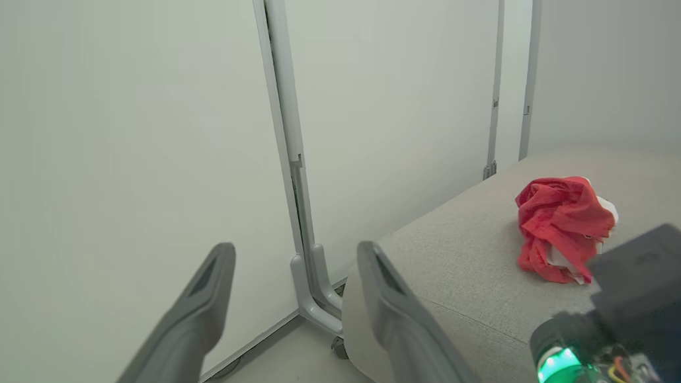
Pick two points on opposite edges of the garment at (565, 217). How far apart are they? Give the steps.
Physical size ≈ 14.2 cm
Edge pixels: (564, 178), (569, 282)
Size in pixels = √((569 - 564)² + (282 - 178)²) = 104 px
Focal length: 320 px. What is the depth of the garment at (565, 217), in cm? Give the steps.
Depth = focal length × physical size / size in pixels = 320 × 14.2 / 104 = 43.7 cm
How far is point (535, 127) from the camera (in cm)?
130.2
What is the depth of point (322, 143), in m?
0.839
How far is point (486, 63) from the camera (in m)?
1.264
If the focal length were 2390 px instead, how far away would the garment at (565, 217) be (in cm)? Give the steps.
Depth = focal length × physical size / size in pixels = 2390 × 14.2 / 104 = 326.3 cm
